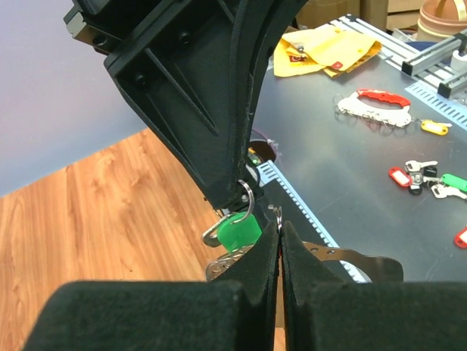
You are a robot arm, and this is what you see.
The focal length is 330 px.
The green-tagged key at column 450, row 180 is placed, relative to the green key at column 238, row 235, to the right in this shot.
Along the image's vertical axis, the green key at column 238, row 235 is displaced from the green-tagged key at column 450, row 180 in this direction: down.
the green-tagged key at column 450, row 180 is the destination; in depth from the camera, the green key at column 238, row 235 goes farther
